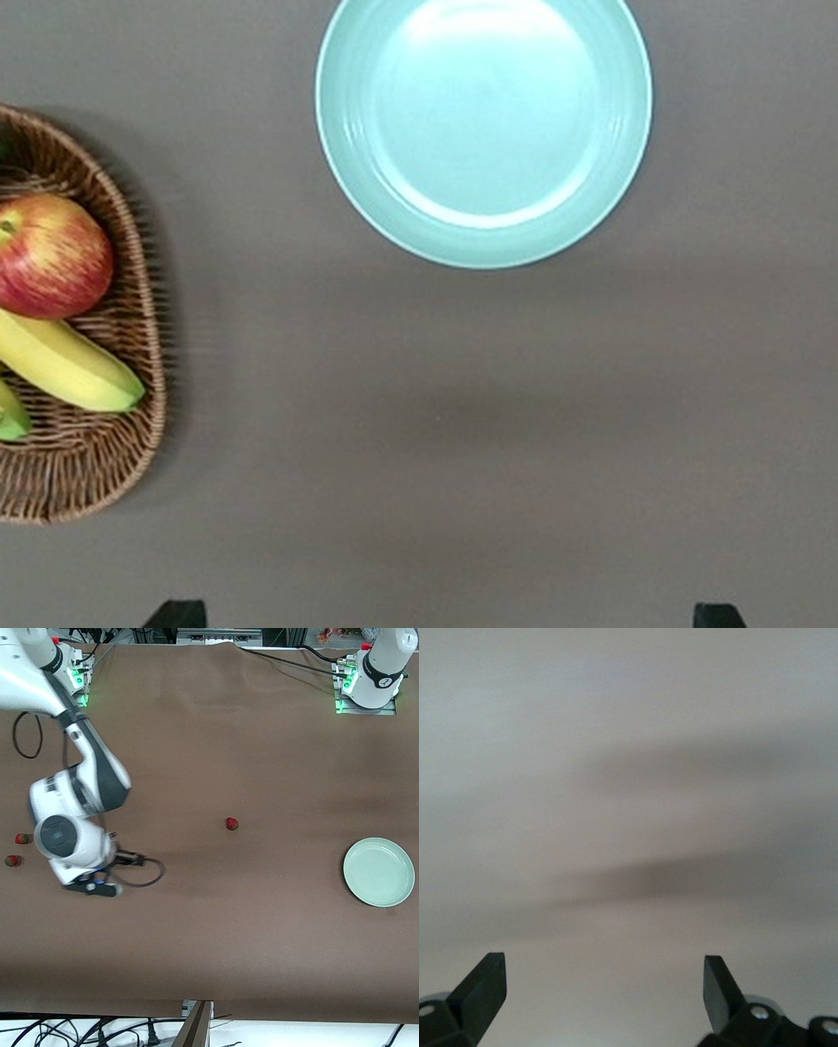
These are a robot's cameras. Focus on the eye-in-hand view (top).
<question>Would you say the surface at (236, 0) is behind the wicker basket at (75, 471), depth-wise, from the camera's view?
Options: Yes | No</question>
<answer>No</answer>
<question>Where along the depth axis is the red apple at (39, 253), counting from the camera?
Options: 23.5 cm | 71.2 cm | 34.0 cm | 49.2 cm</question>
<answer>49.2 cm</answer>
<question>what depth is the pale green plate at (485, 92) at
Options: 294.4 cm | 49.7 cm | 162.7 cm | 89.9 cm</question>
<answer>49.7 cm</answer>
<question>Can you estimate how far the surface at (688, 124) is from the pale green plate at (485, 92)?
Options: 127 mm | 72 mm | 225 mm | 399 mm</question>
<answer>127 mm</answer>
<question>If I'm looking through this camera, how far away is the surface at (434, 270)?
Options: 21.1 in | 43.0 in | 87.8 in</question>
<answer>21.1 in</answer>
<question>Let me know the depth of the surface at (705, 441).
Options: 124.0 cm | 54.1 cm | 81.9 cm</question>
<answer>54.1 cm</answer>
